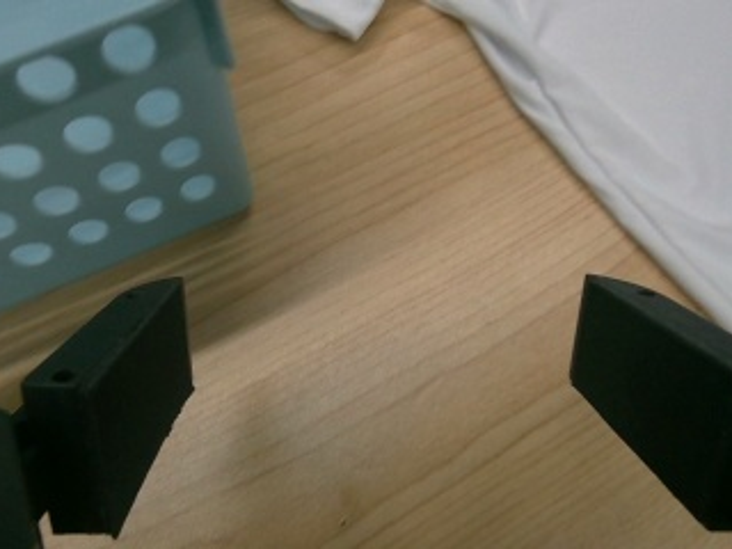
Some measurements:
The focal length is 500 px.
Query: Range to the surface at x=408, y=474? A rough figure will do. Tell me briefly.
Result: Close to 13 cm.
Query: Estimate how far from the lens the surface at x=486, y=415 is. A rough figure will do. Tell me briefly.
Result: I'd say 14 cm.
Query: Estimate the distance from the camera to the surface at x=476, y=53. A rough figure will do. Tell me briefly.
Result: I'd say 19 cm.
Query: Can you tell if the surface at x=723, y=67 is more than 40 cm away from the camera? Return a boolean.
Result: False
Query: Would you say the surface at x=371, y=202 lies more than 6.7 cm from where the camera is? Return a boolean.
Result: True
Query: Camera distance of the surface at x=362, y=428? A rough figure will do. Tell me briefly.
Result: Roughly 13 cm from the viewpoint.
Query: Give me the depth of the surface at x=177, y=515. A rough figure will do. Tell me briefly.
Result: 12 cm from the camera.
